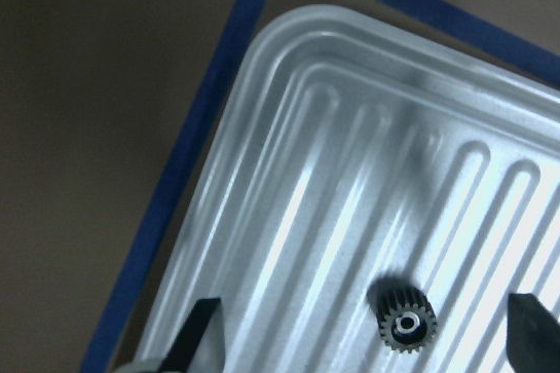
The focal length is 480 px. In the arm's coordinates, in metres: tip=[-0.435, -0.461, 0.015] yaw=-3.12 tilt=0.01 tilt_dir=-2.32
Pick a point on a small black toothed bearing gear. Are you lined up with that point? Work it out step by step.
Small black toothed bearing gear: at (405, 314)
Spot straight below the gripper: (357, 279)
Offset right in the picture ~ 0.017 m
Offset up in the picture ~ -0.010 m
Picture right, in the arm's axes = (cos(yaw), sin(yaw)) = (cos(-3.12), sin(-3.12)) = (-1.000, -0.022)
Picture up, in the arm's axes = (-sin(yaw), cos(yaw)) = (0.022, -1.000)
Move = offset right * picture right + offset up * picture up = 0.017 * (-1.000, -0.022) + (-0.010) * (0.022, -1.000) = (-0.017, 0.010) m
Target = tip + move = (-0.435, -0.461) + (-0.017, 0.010) = (-0.452, -0.451) m
Distance to move = sqrt((-0.017)**2 + 0.010**2) = 0.01972 m
Lined up (within 0.02 m)? 0.01972 < 0.02, so yes
